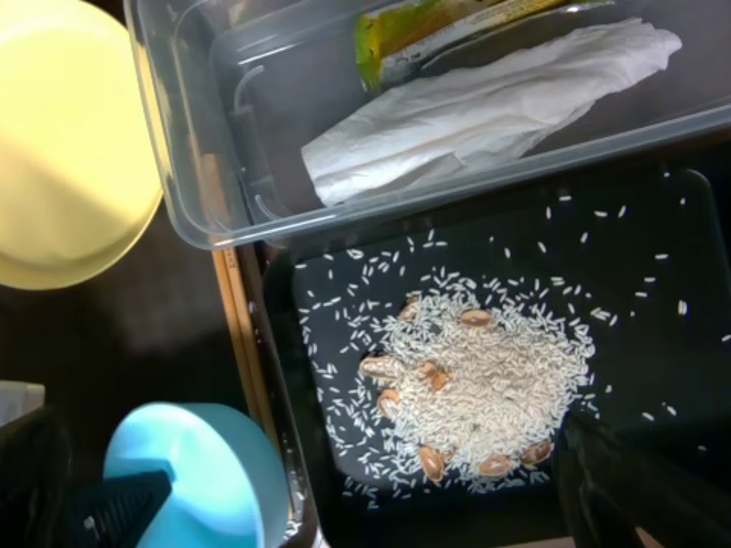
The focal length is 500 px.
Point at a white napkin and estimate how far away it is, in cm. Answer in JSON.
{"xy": [477, 99], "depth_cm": 26.6}
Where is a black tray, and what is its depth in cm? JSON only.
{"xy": [675, 274], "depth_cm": 28.0}
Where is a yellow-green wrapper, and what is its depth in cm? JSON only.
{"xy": [433, 31], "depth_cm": 26.7}
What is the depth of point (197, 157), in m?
0.232
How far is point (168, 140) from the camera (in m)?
0.209
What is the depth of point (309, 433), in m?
0.309
